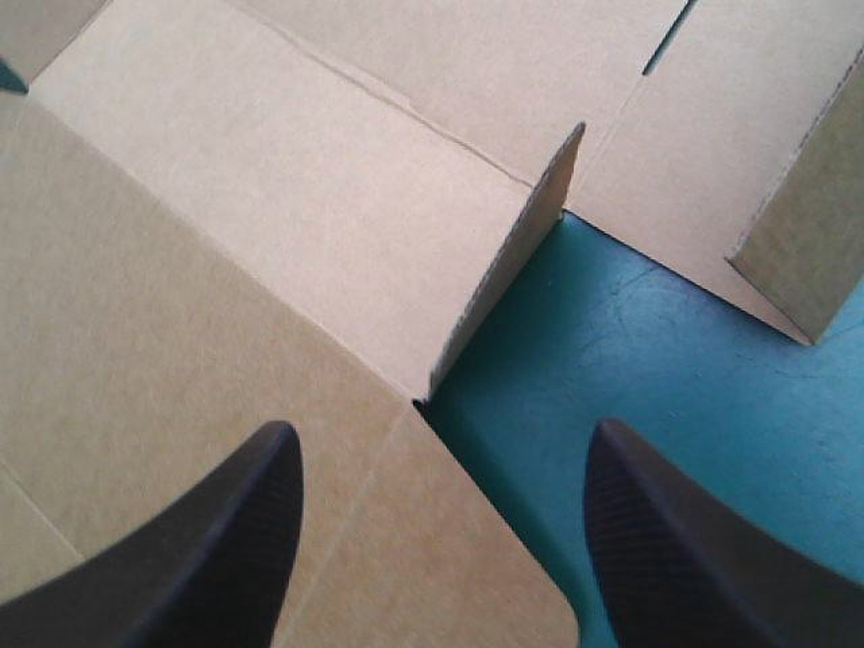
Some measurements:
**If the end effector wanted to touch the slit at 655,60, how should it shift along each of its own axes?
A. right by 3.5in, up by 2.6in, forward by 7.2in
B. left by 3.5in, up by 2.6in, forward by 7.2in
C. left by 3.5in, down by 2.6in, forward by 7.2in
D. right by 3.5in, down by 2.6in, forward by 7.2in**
A

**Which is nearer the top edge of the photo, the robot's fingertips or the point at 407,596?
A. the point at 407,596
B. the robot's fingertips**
B

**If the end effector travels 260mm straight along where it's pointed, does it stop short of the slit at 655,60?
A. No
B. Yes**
A

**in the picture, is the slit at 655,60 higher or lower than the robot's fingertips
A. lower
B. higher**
B

